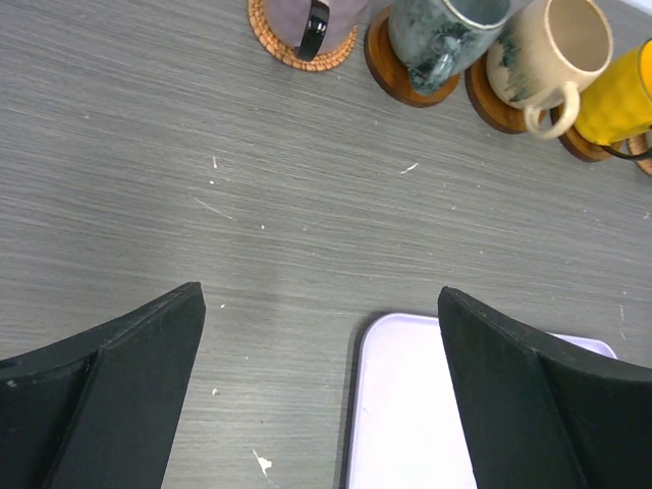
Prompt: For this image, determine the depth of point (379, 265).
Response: Approximately 36.8 cm.

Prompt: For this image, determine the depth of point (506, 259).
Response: Approximately 41.8 cm.

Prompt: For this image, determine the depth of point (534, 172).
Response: Approximately 45.0 cm.

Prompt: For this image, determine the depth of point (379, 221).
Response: Approximately 37.5 cm.

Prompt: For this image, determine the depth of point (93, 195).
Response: Approximately 29.9 cm.

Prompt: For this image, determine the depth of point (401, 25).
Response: Approximately 35.4 cm.

